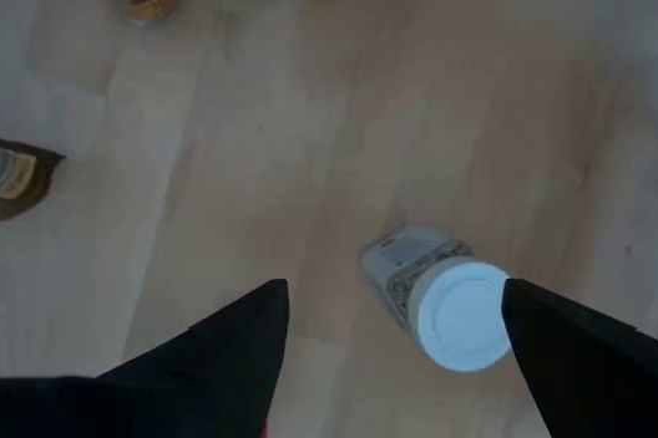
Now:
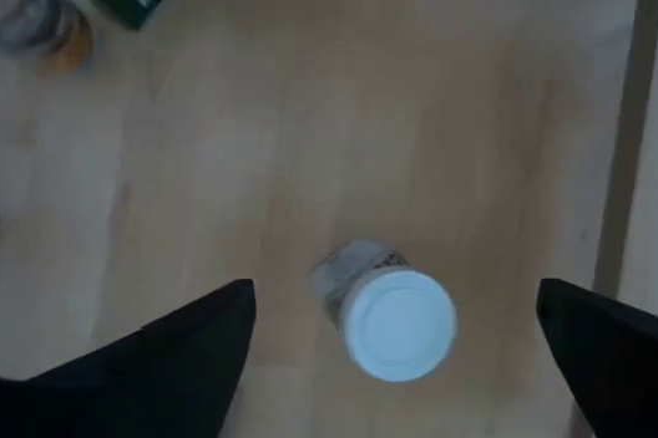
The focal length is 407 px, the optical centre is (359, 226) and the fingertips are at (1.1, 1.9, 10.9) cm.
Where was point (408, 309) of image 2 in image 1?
[480, 301]
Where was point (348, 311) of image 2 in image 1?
[421, 298]
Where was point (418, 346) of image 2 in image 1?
[484, 339]
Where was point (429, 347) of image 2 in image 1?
[493, 342]
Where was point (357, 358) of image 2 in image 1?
[422, 344]
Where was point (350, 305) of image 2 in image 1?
[423, 292]
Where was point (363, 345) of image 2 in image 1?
[433, 332]
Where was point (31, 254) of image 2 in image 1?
[93, 198]
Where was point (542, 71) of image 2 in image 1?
[612, 76]
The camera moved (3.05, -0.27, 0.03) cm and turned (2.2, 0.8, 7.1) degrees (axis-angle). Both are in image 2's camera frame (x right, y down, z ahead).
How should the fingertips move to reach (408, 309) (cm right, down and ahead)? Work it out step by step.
In image 1: (480, 301)
Lens distortion: small
Without the rotation = (480, 301) rotated by (-2.2, -0.8, -7.1) degrees = (484, 302)
Parallax in x = 484 - 408 = 76 px
Pixels from centre = 484 - 359 = 125 px
Depth = (focal length * move right - pixels from centre * move ahead) / parallax = (407 * 3.05 - 125 * 0.03) / 76 = (1241.35 - 3.75) / 76 = 1237.6 / 76 = 16.3 cm
Right of the camera = (x - centre x) * depth / focal length = (408 - 359) * 16.3 / 407 = 2.0 cm
Down from the camera = (y - centre y) * depth / focal length = (309 - 226) * 16.3 / 407 = 3.3 cm
From the fingertips = (right, down, depth) - fingertips = (2.0, 3.3, 16.3) - (1.1, 1.9, 10.9) = (0.9, 1.4, 5.4) cm
Between the fingers? no
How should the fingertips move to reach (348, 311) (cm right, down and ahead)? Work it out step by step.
In image 1: (421, 298)
Lens distortion: small
Without the rotation = (421, 298) rotated by (-2.2, -0.8, -7.1) degrees = (425, 306)
Parallax in x = 425 - 348 = 77 px
Pixels from centre = 425 - 359 = 66 px
Depth = (focal length * move right - pixels from centre * move ahead) / parallax = (407 * 3.05 - 66 * 0.03) / 77 = (1241.35 - 1.98) / 77 = 1239.37 / 77 = 16.1 cm
Right of the camera = (x - centre x) * depth / focal length = (348 - 359) * 16.1 / 407 = -0.4 cm
Down from the camera = (y - centre y) * depth / focal length = (311 - 226) * 16.1 / 407 = 3.4 cm
From the fingertips = (right, down, depth) - fingertips = (-0.4, 3.4, 16.1) - (1.1, 1.9, 10.9) = (-1.5, 1.5, 5.2) cm
Between the fingers? no
